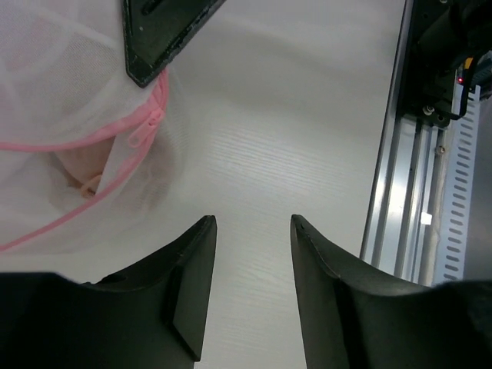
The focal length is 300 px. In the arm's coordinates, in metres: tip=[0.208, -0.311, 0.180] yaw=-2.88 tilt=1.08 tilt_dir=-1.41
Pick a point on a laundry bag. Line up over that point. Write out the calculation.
Laundry bag: pixel (75, 130)
Where the gripper would land: (225, 235)
Gap right in the image ≈ -0.098 m
Gap up in the image ≈ 0.053 m
Image right, in the arm's axes = (cos(yaw), sin(yaw)) = (cos(-2.88), sin(-2.88)) = (-0.966, -0.259)
Image up, in the arm's axes = (-sin(yaw), cos(yaw)) = (0.259, -0.966)
Move = gap right × image right + gap up × image up = -0.098 × (-0.966, -0.259) + 0.053 × (0.259, -0.966) = (0.108, -0.026) m
Target = tip + move = (0.208, -0.311) + (0.108, -0.026) = (0.316, -0.337) m
Distance to move = √(0.108² + (-0.026)²) = 0.111 m
Lined up already (within 0.02 m)? 0.111 ≥ 0.02, so no
